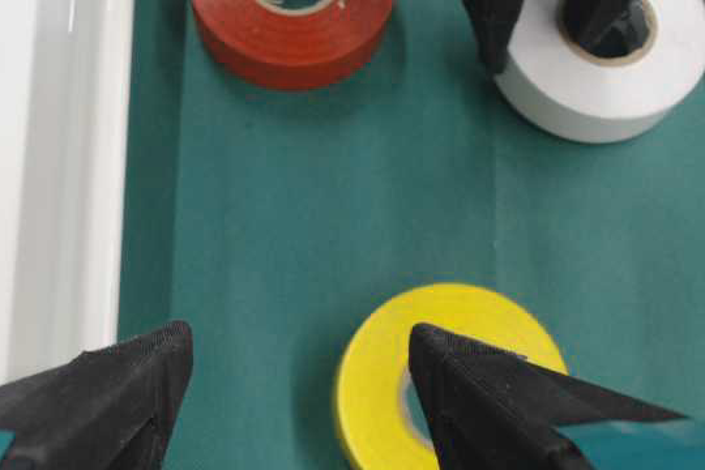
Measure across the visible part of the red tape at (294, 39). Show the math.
True size ≈ 6.0 cm
Opposite edges: (206, 45), (376, 45)
Size in the image = 376 - 206 = 170 px
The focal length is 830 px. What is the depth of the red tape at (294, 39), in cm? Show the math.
Distance from the camera = focal length * true size / size in the image = 830 * 6.0 / 170 = 29.3 cm
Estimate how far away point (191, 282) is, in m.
0.282
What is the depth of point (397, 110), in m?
0.300
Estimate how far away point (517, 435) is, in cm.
10.4
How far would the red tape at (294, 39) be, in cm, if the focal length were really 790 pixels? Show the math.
Distance from the camera = focal length * true size / size in the image = 790 * 6.0 / 170 = 27.9 cm
